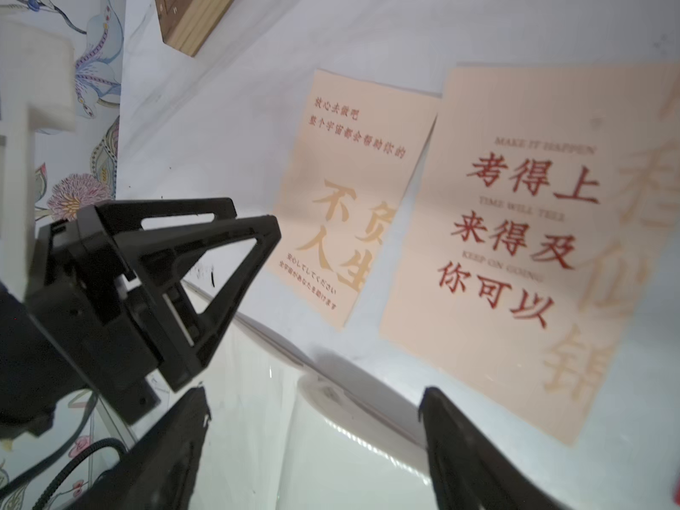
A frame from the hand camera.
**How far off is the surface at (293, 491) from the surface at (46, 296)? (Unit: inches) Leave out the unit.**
8.2

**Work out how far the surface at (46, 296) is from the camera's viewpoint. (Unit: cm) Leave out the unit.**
8.0

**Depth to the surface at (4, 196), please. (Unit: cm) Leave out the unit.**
8.4

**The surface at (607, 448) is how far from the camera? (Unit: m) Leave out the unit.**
0.131

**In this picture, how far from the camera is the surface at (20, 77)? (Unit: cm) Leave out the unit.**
7.9

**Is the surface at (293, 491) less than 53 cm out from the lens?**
yes

